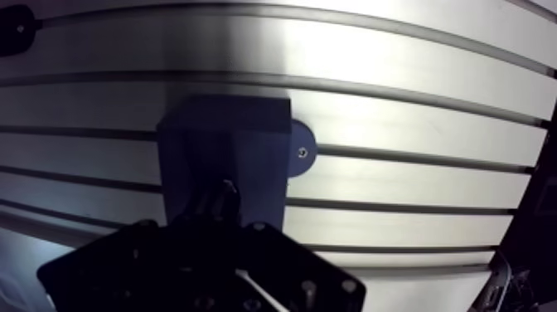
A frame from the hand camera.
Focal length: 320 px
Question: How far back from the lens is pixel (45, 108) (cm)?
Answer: 23.2 centimeters

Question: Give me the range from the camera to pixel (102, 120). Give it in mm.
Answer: 236 millimeters

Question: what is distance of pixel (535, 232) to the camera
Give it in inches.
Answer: 58.5 inches

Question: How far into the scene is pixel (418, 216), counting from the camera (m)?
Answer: 0.270 meters

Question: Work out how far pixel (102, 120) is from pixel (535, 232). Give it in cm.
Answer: 223.9 centimeters

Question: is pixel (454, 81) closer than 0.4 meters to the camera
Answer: Yes

